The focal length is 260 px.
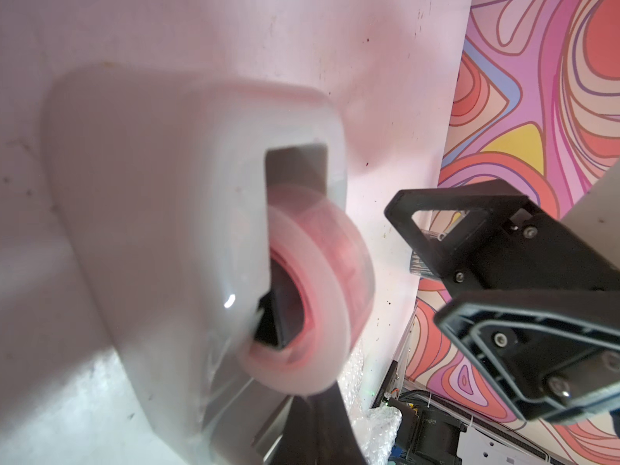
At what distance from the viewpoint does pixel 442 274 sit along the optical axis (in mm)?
172

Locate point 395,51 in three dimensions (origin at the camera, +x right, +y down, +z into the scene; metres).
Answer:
(0.067, -0.134, 0.202)

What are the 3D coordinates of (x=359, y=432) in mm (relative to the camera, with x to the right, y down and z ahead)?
(55, 207, 290)

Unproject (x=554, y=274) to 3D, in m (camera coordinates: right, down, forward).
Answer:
(0.126, 0.020, 0.133)

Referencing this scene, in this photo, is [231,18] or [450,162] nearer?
[231,18]

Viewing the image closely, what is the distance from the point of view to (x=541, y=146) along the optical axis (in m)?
0.48

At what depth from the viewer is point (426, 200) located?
0.14 m

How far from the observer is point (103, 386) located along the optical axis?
7.9cm

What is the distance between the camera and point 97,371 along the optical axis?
0.251 ft

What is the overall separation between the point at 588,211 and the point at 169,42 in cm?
19.6

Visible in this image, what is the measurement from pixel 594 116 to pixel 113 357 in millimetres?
686

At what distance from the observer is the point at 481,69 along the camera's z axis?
1.613ft

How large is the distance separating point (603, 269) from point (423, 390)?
32.70 inches

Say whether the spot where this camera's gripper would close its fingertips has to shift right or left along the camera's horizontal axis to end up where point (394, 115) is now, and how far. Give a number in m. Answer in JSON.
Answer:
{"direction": "right", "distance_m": 0.077}

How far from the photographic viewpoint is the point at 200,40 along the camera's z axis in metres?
0.08

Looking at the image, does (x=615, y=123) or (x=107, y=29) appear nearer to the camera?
(x=107, y=29)

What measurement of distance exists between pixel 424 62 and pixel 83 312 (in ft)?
1.12

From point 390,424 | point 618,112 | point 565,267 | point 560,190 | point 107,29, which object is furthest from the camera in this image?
point 560,190

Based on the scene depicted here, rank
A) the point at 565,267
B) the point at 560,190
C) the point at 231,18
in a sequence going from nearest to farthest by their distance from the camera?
the point at 231,18 < the point at 565,267 < the point at 560,190

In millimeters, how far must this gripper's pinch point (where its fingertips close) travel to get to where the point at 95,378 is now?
67

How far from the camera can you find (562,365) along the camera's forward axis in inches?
4.38

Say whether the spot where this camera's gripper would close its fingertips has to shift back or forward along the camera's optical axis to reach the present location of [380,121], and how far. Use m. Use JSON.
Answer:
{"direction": "forward", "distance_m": 0.114}

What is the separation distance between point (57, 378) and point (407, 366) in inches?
34.96

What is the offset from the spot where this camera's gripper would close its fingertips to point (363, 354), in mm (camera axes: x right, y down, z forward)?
(68, 98, 240)

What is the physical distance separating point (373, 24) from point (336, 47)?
0.173 feet

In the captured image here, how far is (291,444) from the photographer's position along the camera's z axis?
61mm
